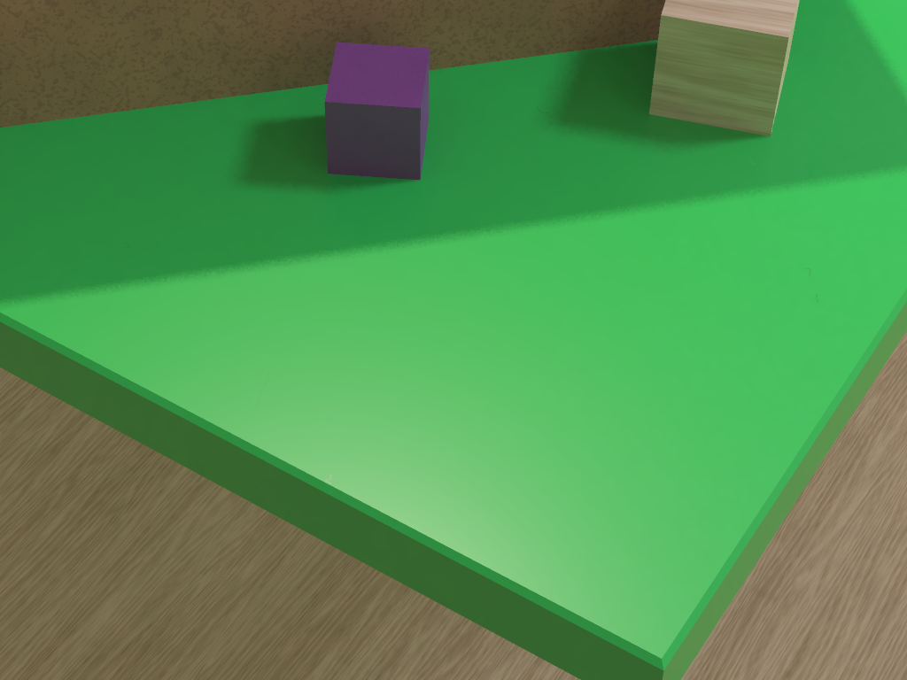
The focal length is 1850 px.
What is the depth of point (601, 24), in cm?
70.4
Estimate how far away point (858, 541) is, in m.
1.396
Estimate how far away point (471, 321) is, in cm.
61.1
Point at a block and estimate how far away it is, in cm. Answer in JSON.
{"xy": [723, 62], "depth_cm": 66.0}
